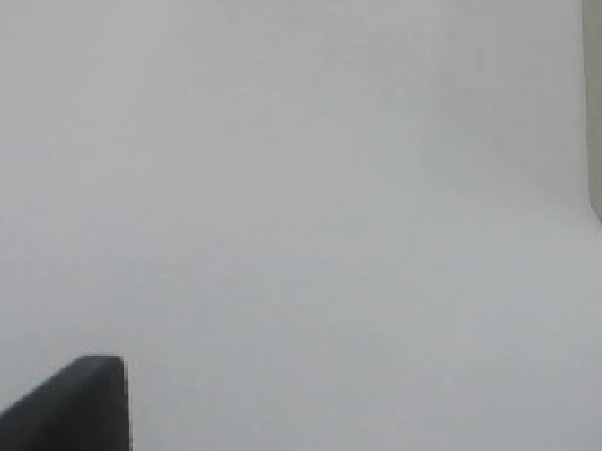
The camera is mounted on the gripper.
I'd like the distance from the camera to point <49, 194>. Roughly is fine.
44 centimetres
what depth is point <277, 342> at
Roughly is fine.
39 centimetres
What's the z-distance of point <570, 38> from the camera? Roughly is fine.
51 centimetres
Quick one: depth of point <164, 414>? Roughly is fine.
37 centimetres
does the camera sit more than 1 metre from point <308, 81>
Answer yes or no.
No
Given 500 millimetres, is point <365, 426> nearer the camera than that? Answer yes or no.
Yes
